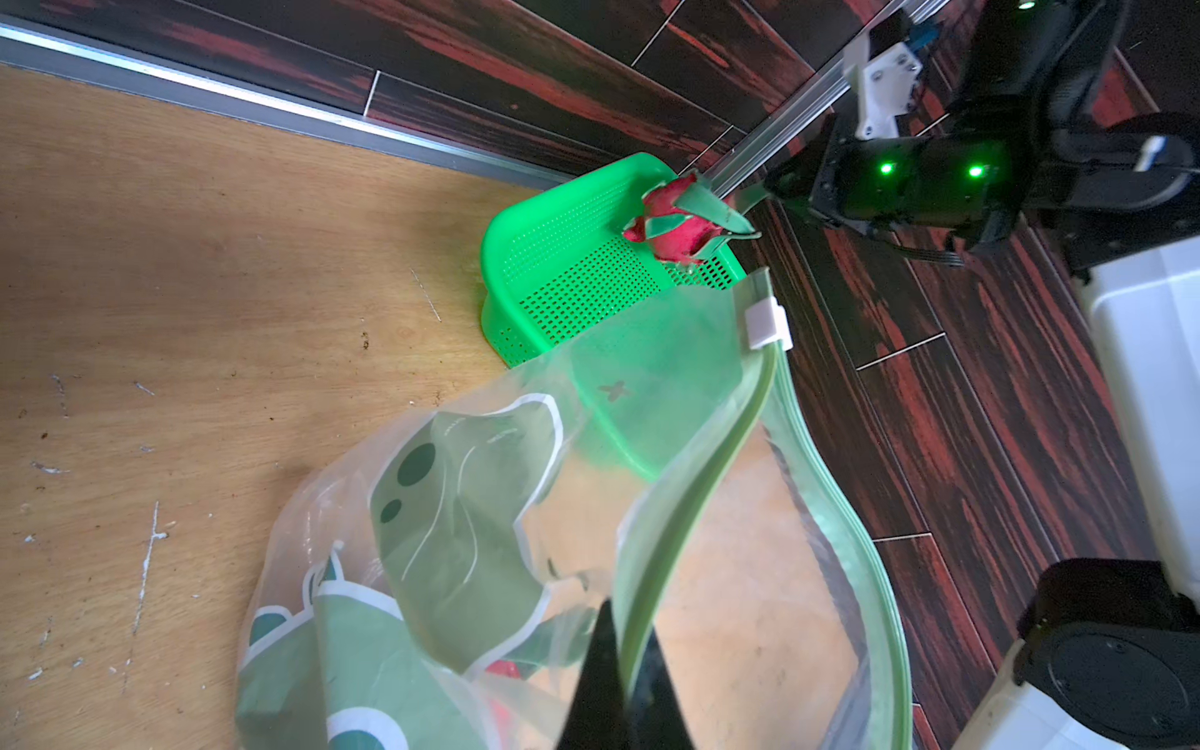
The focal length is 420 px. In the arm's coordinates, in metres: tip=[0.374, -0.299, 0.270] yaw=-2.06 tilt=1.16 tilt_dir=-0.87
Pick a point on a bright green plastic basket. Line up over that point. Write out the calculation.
Bright green plastic basket: at (564, 272)
Where the gripper would land: (355, 643)
Offset right in the picture ≈ 0.115 m
Offset up in the picture ≈ 0.349 m
Picture right, in the arm's axes = (cos(yaw), sin(yaw)) = (cos(-2.06), sin(-2.06)) = (-0.470, -0.883)
Picture up, in the arm's axes = (-sin(yaw), cos(yaw)) = (0.883, -0.470)
Move = offset right × picture right + offset up × picture up = 0.115 × (-0.470, -0.883) + 0.349 × (0.883, -0.470) = (0.254, -0.266) m
Goal = tip + move = (0.374, -0.299) + (0.254, -0.266) = (0.628, -0.565) m
Length of the move = √(0.254² + (-0.266)²) = 0.368 m
Lined up before moving (within 0.02 m)? 0.368 ≥ 0.02, so no
